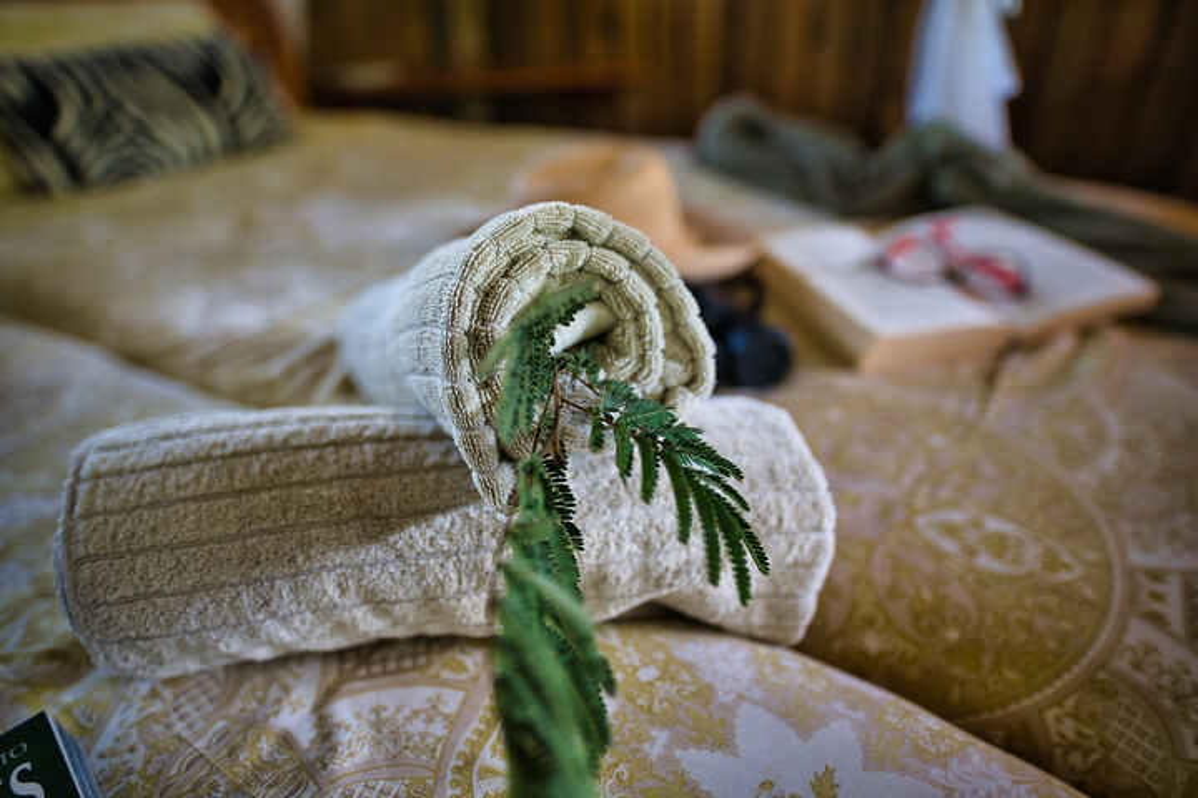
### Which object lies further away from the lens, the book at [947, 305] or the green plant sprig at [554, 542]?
book

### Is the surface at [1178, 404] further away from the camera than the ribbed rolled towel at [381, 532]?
Yep.

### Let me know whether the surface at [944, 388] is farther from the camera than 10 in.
Yep.

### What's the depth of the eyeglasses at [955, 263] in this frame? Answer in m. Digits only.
0.660

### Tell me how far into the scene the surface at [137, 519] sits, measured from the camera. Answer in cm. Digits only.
36.1

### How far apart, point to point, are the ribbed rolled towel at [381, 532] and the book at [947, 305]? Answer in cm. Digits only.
45.2

